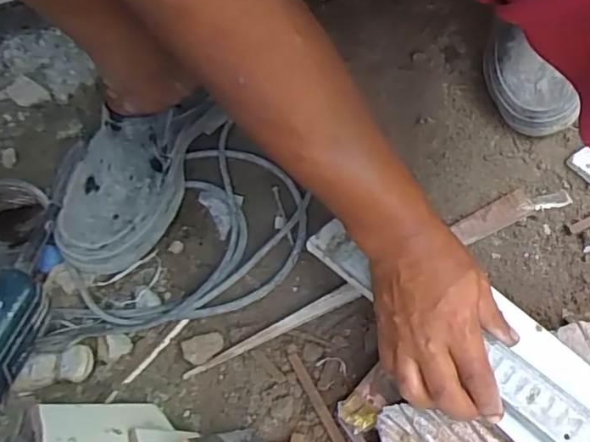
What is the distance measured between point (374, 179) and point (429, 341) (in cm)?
11.9

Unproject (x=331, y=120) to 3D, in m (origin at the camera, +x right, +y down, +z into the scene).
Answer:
(0.026, -0.063, 0.362)

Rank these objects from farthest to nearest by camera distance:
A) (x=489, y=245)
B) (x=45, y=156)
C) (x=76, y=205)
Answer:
(x=45, y=156) > (x=76, y=205) > (x=489, y=245)

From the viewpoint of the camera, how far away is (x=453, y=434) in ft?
1.344

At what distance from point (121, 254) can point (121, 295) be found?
0.040 m

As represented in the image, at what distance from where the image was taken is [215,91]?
364mm

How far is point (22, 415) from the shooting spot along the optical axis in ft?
1.860

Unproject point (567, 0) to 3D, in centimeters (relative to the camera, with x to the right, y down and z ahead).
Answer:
(12.2, -9.9, 23.5)

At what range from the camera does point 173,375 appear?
559 millimetres

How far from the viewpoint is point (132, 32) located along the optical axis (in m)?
0.535

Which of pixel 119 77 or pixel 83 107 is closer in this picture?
pixel 119 77

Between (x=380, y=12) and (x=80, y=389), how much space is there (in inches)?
20.44

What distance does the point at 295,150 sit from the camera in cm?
37.1

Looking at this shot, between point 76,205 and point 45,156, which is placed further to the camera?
point 45,156

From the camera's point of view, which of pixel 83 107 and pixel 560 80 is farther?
pixel 83 107

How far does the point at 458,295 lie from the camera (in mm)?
380

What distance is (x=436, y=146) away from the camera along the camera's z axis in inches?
23.95

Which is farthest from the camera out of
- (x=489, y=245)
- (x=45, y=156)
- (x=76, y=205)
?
(x=45, y=156)

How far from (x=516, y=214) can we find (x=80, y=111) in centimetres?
50.0

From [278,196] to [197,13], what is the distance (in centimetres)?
31.5

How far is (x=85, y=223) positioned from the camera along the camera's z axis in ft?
1.967

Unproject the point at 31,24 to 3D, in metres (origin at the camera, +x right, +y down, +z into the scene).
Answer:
(-0.283, -0.221, 0.736)

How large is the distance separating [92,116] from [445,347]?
0.512 meters
